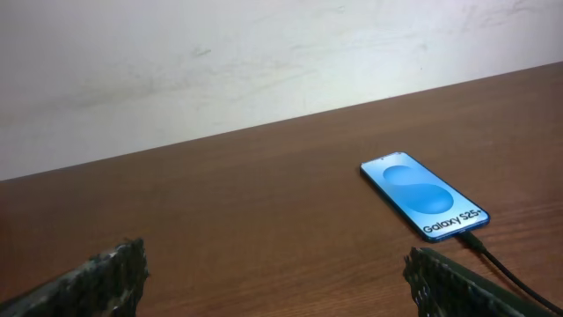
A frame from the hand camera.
(1) Which way is the phone at <438, 210> from the fingertips, left or right, and how far? Use centimetres. Reply in plain English.
Solution: Just about 18 centimeters to the right.
(2) Quick check: fingertips to the phone at <438, 210>, along the approach axis, how far? Use centimetres. Reply in plain English.
Solution: Around 19 centimeters to go.
